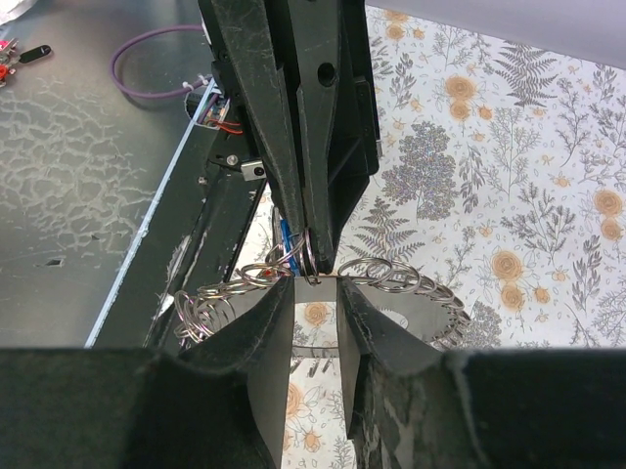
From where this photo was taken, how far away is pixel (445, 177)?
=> About 21.0 in from the camera.
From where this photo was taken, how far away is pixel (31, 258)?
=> About 19.0 in from the camera.
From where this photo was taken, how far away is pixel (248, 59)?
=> About 6.2 in from the camera.
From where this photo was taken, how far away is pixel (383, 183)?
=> About 20.8 in from the camera.
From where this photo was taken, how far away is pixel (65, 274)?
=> About 18.7 in from the camera.
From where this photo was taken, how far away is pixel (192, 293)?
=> About 18.6 in from the camera.
